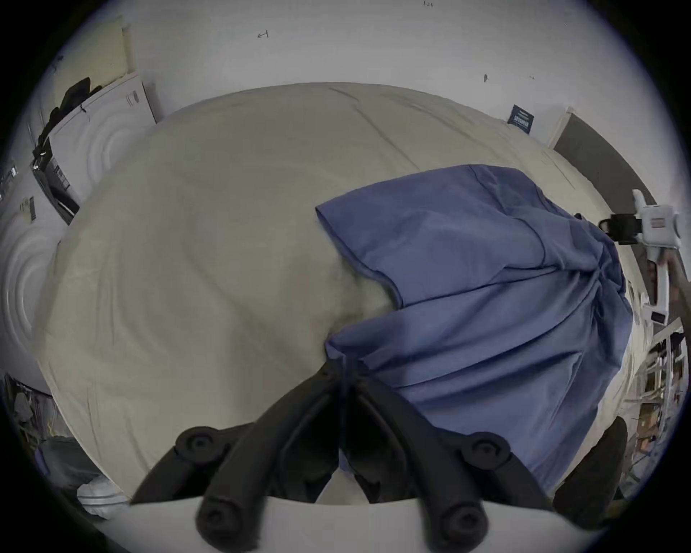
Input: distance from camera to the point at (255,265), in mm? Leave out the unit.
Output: 141
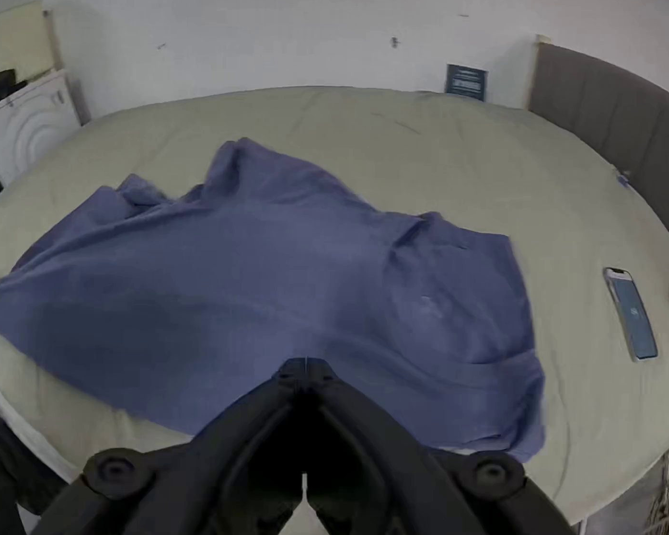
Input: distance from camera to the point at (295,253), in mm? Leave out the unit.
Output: 245
